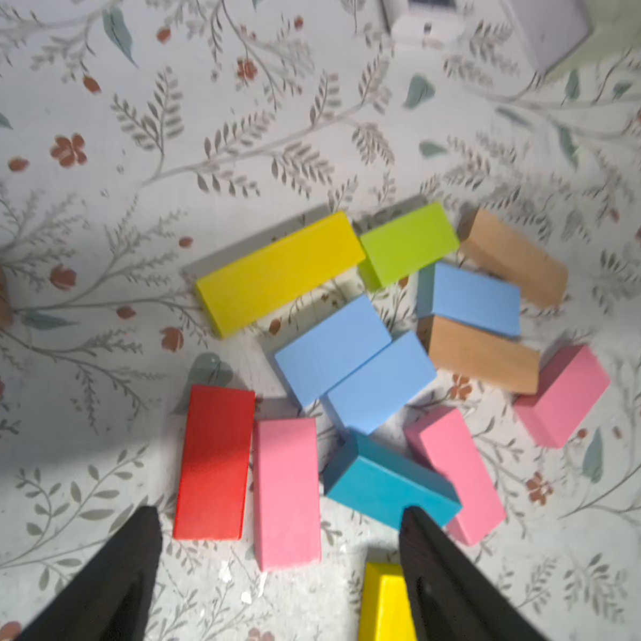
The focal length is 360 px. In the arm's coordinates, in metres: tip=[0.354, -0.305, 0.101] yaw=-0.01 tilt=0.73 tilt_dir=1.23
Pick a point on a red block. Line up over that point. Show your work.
Red block: at (215, 461)
Spot straight below the gripper: (233, 474)
Gap right in the image ≈ -0.008 m
Gap up in the image ≈ 0.006 m
Image right, in the arm's axes = (cos(yaw), sin(yaw)) = (cos(-0.01), sin(-0.01)) = (1.000, -0.010)
Image up, in the arm's axes = (-sin(yaw), cos(yaw)) = (0.010, 1.000)
Move = gap right × image right + gap up × image up = -0.008 × (1.000, -0.010) + 0.006 × (0.010, 1.000) = (-0.008, 0.006) m
New position = tip + move = (0.354, -0.305) + (-0.008, 0.006) = (0.346, -0.299) m
Length of the move = √((-0.008)² + 0.006²) = 0.010 m
Already lined up (within 0.02 m)? 0.010 < 0.02, so yes
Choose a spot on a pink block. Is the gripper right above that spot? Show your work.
Pink block: at (287, 490)
Spot straight below the gripper: (233, 474)
Gap right in the image ≈ 0.026 m
Gap up in the image ≈ -0.008 m
Image right, in the arm's axes = (cos(yaw), sin(yaw)) = (cos(-0.01), sin(-0.01)) = (1.000, -0.010)
Image up, in the arm's axes = (-sin(yaw), cos(yaw)) = (0.010, 1.000)
Move = gap right × image right + gap up × image up = 0.026 × (1.000, -0.010) + (-0.008) × (0.010, 1.000) = (0.026, -0.008) m
New position = tip + move = (0.354, -0.305) + (0.026, -0.008) = (0.380, -0.313) m
Length of the move = √(0.026² + (-0.008)²) = 0.027 m
Lined up (within 0.02 m)? 0.027 ≥ 0.02, so no
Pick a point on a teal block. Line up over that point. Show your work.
Teal block: at (388, 482)
Spot straight below the gripper: (233, 474)
Gap right in the image ≈ 0.071 m
Gap up in the image ≈ -0.004 m
Image right, in the arm's axes = (cos(yaw), sin(yaw)) = (cos(-0.01), sin(-0.01)) = (1.000, -0.010)
Image up, in the arm's axes = (-sin(yaw), cos(yaw)) = (0.010, 1.000)
Move = gap right × image right + gap up × image up = 0.071 × (1.000, -0.010) + (-0.004) × (0.010, 1.000) = (0.071, -0.005) m
New position = tip + move = (0.354, -0.305) + (0.071, -0.005) = (0.425, -0.310) m
Length of the move = √(0.071² + (-0.005)²) = 0.071 m
Already lined up (within 0.02 m)? 0.071 ≥ 0.02, so no
